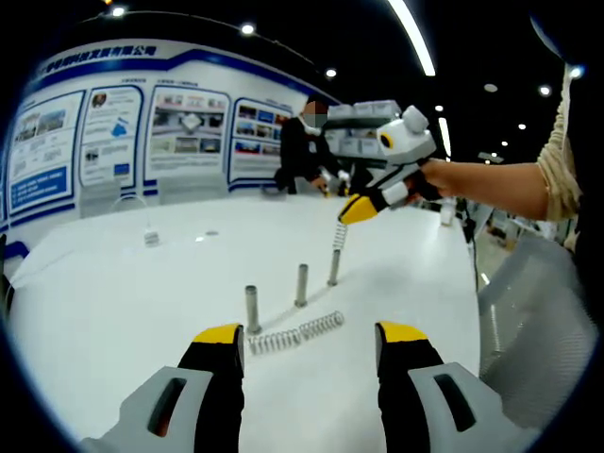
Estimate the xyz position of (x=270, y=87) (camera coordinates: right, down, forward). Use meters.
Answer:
(-0.482, -2.001, 2.217)

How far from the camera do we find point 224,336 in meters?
0.085

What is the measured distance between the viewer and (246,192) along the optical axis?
99.01 inches

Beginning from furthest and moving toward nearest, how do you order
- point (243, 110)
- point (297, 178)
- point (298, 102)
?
point (298, 102) → point (243, 110) → point (297, 178)

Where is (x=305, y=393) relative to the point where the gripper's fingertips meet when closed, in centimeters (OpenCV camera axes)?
(-0.3, 7.8, 1.2)

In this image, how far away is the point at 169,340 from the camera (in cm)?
15.3

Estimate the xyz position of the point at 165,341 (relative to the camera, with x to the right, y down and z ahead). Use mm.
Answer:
(-149, 117, 150)

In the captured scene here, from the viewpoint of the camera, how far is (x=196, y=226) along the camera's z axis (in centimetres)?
54.6

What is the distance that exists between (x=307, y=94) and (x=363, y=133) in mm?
1168

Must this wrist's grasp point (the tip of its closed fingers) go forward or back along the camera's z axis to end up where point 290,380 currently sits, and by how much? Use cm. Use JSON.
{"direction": "forward", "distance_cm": 2.5}

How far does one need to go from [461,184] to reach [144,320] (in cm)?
46.9

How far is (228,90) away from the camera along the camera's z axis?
1.835m

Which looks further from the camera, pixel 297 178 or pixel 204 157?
pixel 204 157

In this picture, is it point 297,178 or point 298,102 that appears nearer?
point 297,178

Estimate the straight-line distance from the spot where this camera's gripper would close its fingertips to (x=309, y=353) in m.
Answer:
0.087

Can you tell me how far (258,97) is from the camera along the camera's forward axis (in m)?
2.160

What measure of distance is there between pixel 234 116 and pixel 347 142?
156.0 centimetres

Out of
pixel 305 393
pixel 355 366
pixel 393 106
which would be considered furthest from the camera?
pixel 393 106

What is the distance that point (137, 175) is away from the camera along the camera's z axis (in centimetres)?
141.4

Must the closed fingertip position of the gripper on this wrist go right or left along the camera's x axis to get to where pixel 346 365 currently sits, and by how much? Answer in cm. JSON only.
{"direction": "right", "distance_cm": 3.7}

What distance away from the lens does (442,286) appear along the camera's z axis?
0.307m

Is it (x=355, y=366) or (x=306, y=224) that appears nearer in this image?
(x=355, y=366)

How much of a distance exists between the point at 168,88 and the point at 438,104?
14.837ft

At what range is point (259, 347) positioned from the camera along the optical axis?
6.91 inches

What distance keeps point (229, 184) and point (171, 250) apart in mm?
2129

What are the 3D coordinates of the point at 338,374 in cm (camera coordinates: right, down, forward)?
(3.1, 13.3, 14.9)

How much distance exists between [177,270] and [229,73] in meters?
2.562
